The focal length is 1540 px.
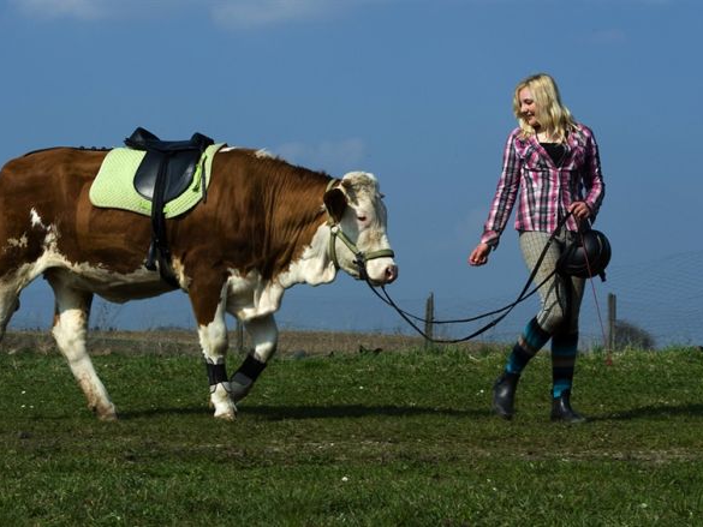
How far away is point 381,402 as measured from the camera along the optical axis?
13.4 m

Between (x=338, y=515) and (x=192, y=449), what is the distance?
2.39 metres

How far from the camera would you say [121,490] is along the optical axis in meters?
7.51

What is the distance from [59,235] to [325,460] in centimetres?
385

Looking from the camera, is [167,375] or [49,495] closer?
[49,495]

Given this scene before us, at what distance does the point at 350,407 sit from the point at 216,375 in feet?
5.63

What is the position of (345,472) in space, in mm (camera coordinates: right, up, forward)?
(-33, -1138, 8383)

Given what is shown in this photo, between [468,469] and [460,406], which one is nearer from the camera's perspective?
[468,469]

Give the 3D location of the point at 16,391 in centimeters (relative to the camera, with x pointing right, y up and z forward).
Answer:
(-322, -124, 1479)

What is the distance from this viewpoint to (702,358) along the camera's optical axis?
55.8 ft

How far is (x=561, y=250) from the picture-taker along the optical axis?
1106 cm

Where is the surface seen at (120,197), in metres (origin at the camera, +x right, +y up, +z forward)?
(-1.75, 0.50, 11.67)

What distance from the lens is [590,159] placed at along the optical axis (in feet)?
36.9

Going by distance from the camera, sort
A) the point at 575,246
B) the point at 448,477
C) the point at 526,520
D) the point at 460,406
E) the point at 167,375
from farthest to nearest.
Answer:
the point at 167,375
the point at 460,406
the point at 575,246
the point at 448,477
the point at 526,520

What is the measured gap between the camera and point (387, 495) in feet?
24.4

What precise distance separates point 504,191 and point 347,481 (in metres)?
3.90

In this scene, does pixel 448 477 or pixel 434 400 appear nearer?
pixel 448 477

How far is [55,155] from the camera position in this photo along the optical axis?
40.2ft

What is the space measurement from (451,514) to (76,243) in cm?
566

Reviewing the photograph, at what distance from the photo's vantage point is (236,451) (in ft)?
30.3

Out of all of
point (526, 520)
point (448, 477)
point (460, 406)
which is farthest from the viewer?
point (460, 406)

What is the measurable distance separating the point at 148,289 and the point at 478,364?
529 centimetres

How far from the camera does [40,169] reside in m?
12.1
